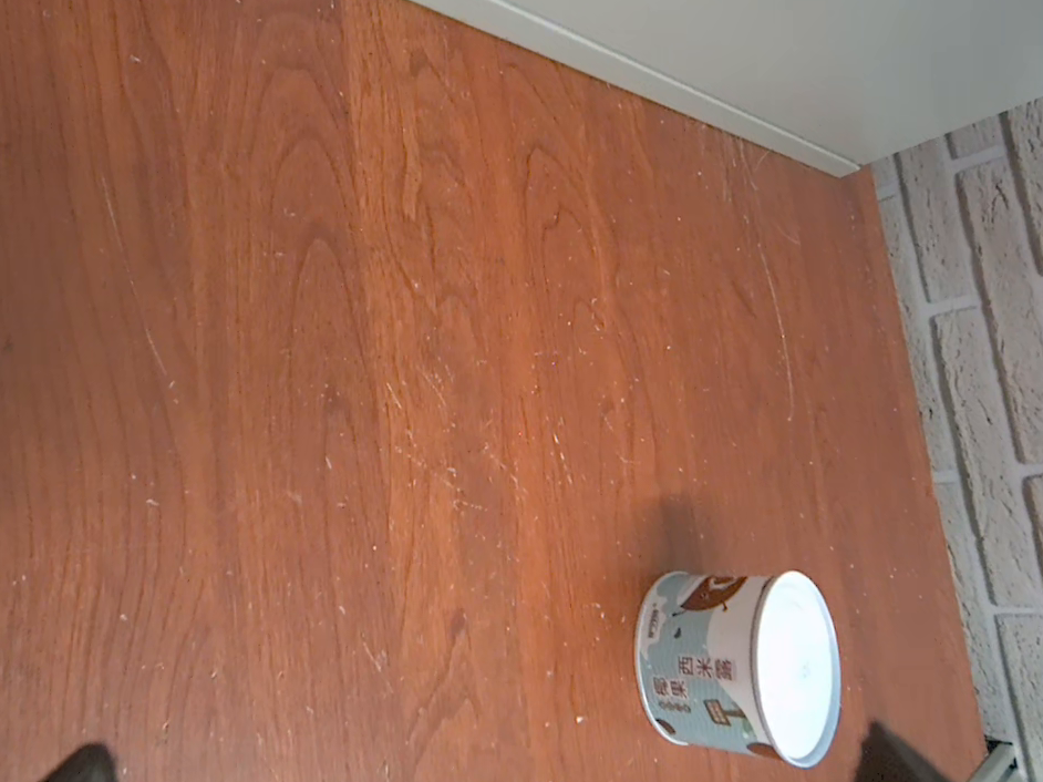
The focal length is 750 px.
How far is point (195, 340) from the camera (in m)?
0.238
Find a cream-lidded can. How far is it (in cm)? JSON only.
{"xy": [734, 640], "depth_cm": 31.7}
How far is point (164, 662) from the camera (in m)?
0.214
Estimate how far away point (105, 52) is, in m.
0.235
